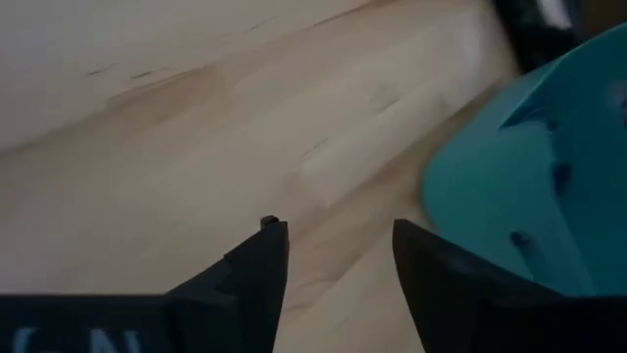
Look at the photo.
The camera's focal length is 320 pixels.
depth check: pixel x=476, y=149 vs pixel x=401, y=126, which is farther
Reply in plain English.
Pixel x=401, y=126 is more distant.
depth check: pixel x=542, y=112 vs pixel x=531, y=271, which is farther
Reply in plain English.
Pixel x=542, y=112 is more distant.
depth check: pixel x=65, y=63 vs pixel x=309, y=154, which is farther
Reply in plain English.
Pixel x=309, y=154 is more distant.
